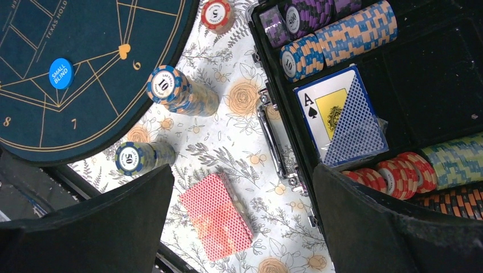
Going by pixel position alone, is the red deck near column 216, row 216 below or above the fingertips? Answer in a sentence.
The red deck near column 216, row 216 appears below the fingertips in the image.

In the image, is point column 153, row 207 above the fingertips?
Nope.

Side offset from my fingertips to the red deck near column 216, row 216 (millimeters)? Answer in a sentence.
The lateral move that lines the hand up with the red deck near column 216, row 216 is 32 millimeters to the left.

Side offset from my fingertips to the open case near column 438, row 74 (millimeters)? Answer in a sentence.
The lateral move that lines the hand up with the open case near column 438, row 74 is 190 millimeters to the right.

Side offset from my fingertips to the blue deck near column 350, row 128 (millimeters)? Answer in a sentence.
The lateral move that lines the hand up with the blue deck near column 350, row 128 is 107 millimeters to the right.

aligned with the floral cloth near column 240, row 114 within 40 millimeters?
Nope.

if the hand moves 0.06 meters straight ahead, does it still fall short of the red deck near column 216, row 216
Nope.

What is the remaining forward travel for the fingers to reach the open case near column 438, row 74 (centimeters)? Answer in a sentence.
The open case near column 438, row 74 lies ahead of the gripper tips, along the gripper axis, by 11.9 centimeters.

